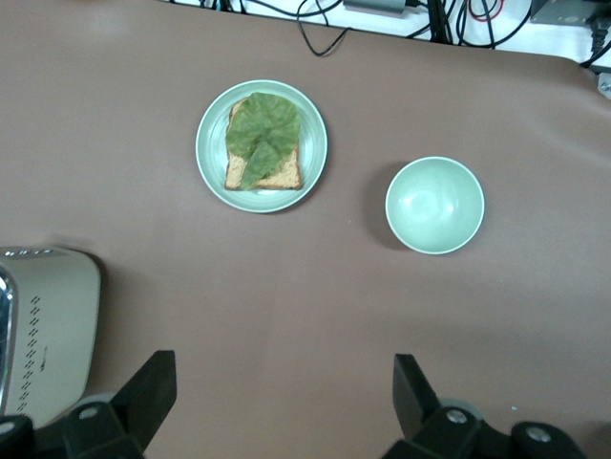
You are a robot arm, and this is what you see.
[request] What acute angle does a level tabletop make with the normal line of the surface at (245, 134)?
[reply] 83 deg
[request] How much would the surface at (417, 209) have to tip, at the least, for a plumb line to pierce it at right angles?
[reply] 4 deg
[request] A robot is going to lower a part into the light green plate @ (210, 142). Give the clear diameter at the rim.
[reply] 19 cm
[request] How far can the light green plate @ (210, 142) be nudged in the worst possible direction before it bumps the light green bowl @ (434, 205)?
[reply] 10 cm
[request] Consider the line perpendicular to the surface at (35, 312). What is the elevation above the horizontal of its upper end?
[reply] 2 deg
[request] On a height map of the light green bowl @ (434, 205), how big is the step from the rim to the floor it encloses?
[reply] 4 cm
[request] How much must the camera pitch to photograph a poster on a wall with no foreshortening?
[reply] 86 deg
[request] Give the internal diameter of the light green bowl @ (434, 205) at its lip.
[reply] 12 cm
